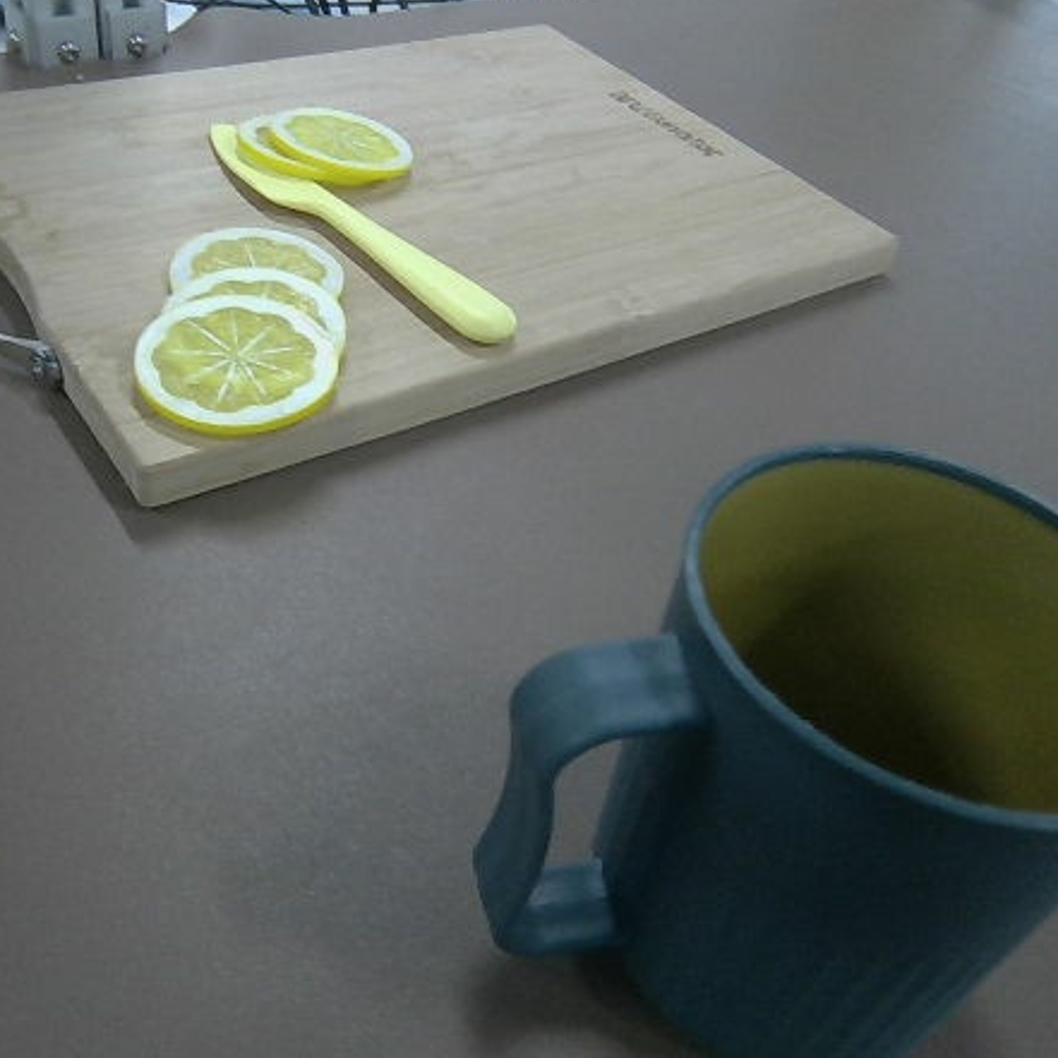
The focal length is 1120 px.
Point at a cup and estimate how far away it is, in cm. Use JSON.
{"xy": [905, 704], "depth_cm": 23.3}
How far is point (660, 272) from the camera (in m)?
0.410
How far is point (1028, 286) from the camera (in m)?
0.471
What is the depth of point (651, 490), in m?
0.343
